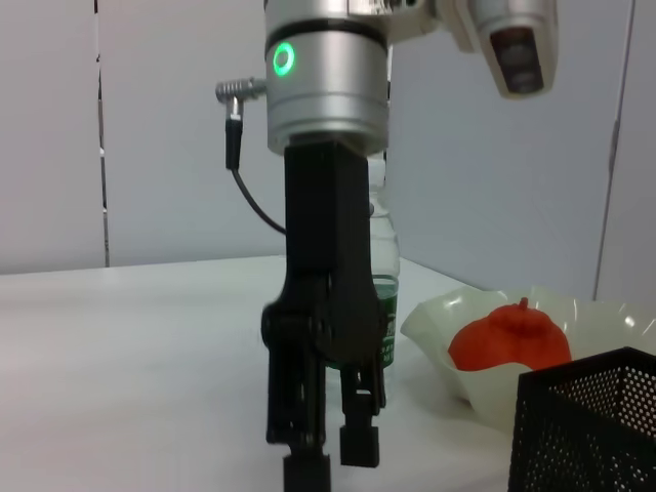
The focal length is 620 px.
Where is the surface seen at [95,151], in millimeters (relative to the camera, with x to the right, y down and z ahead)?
(-306, -123, 800)

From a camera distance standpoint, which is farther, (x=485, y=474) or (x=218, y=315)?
(x=218, y=315)

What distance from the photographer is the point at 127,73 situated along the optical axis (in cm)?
79.2

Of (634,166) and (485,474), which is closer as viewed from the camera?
(485,474)

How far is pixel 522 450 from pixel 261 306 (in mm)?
446

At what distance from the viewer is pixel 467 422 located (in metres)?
0.436

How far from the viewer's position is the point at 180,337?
0.573 metres

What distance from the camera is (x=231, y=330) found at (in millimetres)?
597

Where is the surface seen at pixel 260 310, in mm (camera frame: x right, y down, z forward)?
(-79, 67, 663)

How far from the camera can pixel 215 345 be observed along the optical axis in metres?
0.556

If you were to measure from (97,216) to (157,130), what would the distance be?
0.450ft

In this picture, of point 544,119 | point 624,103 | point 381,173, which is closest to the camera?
point 381,173

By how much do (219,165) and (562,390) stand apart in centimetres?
67.4

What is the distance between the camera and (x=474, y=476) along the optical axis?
1.222 ft

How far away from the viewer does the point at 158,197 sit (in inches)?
33.21

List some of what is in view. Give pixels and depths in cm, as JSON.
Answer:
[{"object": "fruit plate", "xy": [435, 322], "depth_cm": 51.7}, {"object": "orange", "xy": [509, 339], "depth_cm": 44.9}]

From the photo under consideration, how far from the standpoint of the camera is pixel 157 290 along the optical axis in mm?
715

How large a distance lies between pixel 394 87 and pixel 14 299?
57.9cm
